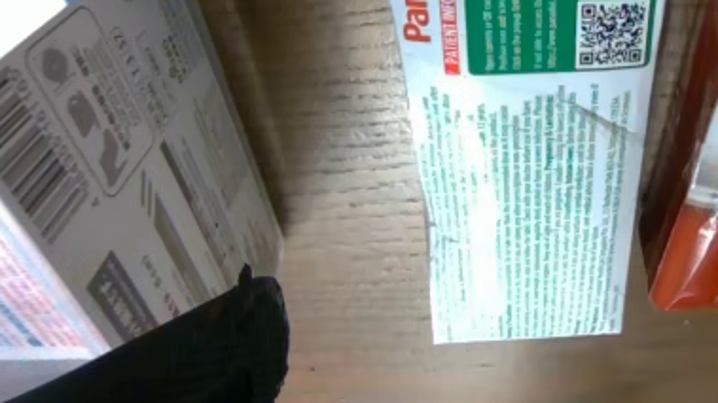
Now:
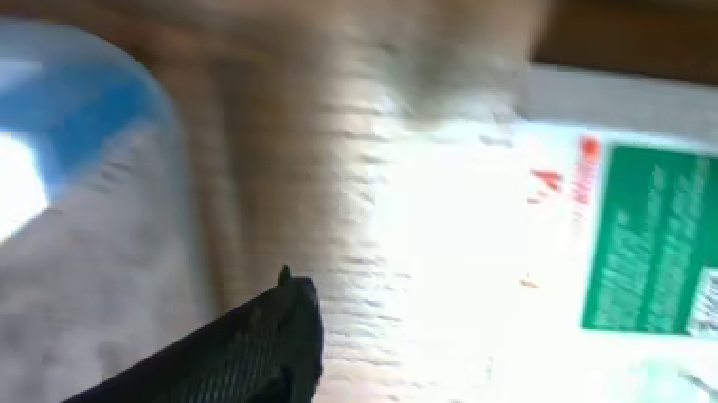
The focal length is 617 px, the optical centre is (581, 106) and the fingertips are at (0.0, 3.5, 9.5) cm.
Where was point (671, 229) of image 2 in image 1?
out of view
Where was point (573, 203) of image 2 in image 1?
out of view
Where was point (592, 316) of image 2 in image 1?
[481, 61]
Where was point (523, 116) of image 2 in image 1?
out of view
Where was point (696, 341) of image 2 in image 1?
[582, 74]
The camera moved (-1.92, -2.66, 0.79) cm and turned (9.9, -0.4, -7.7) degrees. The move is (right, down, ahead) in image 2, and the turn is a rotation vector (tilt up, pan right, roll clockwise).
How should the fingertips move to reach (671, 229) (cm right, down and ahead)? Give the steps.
In image 1: out of view, so can't triangulate
Estimated depth: about 9.9 cm
Right of the camera = (x - centre x) * depth / focal length = (671 - 581) * 9.9 / 617 = 1.4 cm
Down from the camera = (y - centre y) * depth / focal length = (229 - 106) * 9.9 / 617 = 2.0 cm
From the fingertips = (right, down, depth) - fingertips = (1.4, 2.0, 9.9) - (0.0, 3.5, 9.5) = (1.4, -1.5, 0.4) cm
If I closed now, would that point be between the fingertips? maybe
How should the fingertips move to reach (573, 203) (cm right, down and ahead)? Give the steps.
In image 1: out of view, so can't triangulate
Estimated depth: about 9.7 cm
Right of the camera = (x - centre x) * depth / focal length = (573 - 581) * 9.7 / 617 = -0.1 cm
Down from the camera = (y - centre y) * depth / focal length = (203 - 106) * 9.7 / 617 = 1.5 cm
From the fingertips = (right, down, depth) - fingertips = (-0.1, 1.5, 9.7) - (0.0, 3.5, 9.5) = (-0.1, -2.0, 0.2) cm
If I closed now, would that point be between the fingertips? maybe
